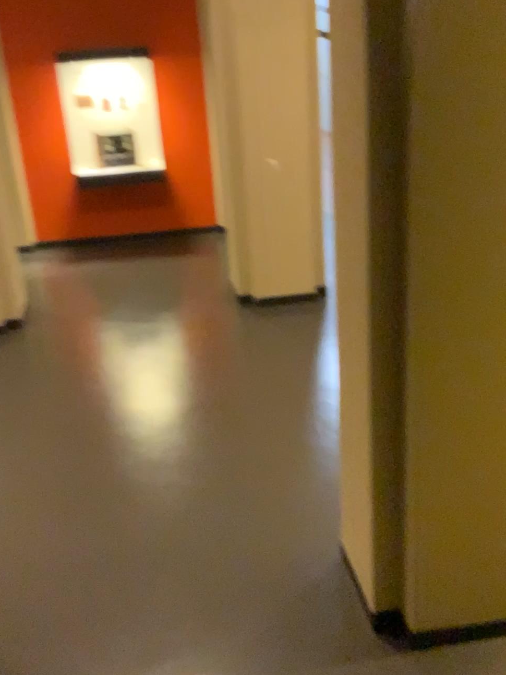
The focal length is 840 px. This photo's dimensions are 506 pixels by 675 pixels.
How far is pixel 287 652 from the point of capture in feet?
11.2

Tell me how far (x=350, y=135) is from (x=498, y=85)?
0.52 m

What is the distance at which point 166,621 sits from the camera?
3635mm

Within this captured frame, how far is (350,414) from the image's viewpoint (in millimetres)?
3300

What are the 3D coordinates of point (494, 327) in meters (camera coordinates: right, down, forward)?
(0.87, -0.03, 3.00)

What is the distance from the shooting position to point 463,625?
137 inches

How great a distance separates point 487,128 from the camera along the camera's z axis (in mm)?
2709

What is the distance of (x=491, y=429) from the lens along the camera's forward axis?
3.15 metres

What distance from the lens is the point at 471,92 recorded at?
8.67 ft

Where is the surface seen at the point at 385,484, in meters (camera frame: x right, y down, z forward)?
(0.53, 0.59, 3.33)

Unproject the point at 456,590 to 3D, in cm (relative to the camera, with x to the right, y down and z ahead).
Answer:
(84, 105, 344)

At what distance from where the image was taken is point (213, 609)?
145 inches

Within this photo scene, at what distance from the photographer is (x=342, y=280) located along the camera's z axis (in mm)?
3136

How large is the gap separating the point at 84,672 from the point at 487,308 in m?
2.15

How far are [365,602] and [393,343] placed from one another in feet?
3.96

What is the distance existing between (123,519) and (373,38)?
9.09 ft
